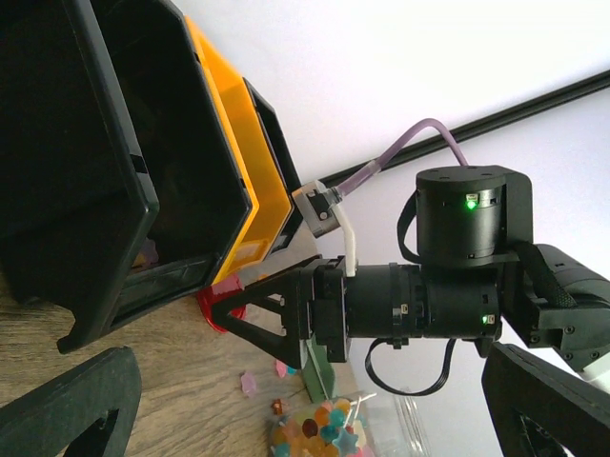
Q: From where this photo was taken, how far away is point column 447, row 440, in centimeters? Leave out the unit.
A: 75.9
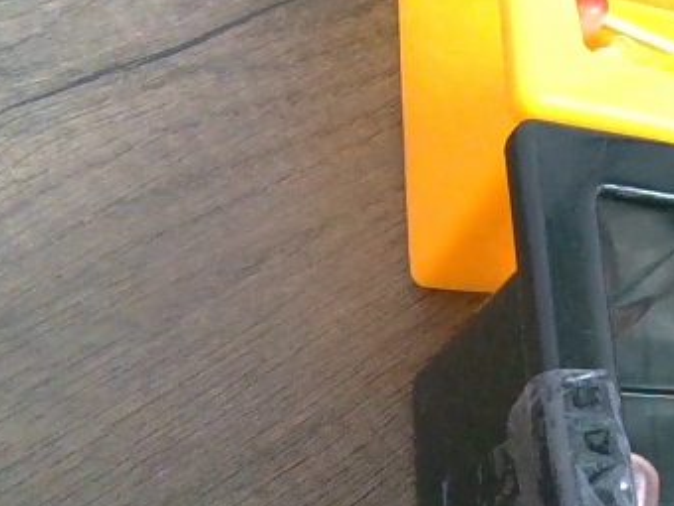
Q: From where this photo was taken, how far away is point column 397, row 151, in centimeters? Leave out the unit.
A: 18.9
